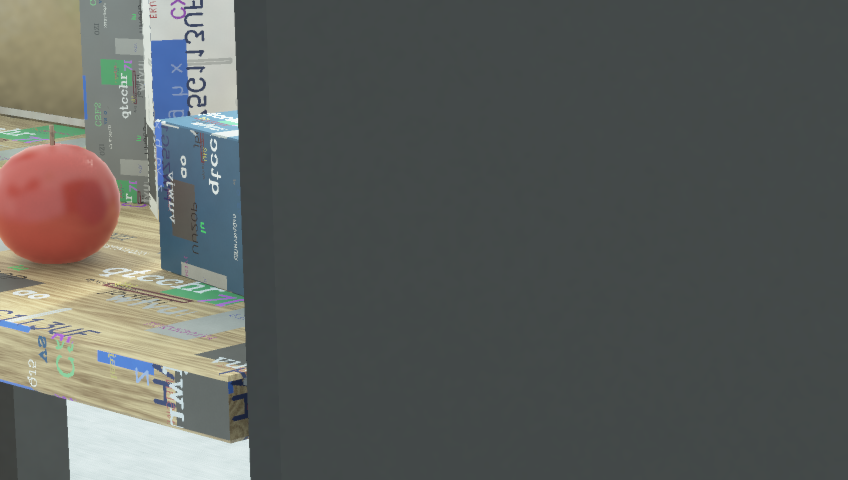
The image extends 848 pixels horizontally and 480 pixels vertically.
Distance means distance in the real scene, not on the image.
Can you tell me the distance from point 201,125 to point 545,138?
0.210 m

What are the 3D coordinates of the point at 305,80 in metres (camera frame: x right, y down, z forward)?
(-0.049, -0.065, 1.205)

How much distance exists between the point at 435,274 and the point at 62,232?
271mm

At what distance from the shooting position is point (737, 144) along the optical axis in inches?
55.29

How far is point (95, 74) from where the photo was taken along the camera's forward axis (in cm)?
165.4

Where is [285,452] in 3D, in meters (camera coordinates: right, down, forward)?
(-0.058, 0.089, 1.223)

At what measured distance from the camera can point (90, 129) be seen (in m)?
1.663

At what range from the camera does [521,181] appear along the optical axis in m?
1.302

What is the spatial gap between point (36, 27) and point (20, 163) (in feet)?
1.409

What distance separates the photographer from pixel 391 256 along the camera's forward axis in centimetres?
125.2

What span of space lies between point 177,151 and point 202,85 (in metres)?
0.153

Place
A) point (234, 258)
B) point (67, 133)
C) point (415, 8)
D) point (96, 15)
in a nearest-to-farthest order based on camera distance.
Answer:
point (415, 8), point (234, 258), point (96, 15), point (67, 133)

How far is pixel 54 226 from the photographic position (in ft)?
4.809

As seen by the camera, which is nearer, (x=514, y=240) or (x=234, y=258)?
(x=514, y=240)

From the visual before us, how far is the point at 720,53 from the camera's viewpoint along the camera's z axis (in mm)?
1387

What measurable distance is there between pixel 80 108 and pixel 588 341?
2.150 feet

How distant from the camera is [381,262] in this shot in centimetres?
124.8

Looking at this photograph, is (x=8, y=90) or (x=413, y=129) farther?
(x=8, y=90)

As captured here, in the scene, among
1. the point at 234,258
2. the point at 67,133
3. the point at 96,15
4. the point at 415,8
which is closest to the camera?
the point at 415,8

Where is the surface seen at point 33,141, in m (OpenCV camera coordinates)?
(-0.250, -0.063, 1.882)

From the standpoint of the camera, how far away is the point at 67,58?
1888 mm

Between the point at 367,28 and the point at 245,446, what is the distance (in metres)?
3.160

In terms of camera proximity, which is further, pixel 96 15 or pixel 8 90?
pixel 8 90
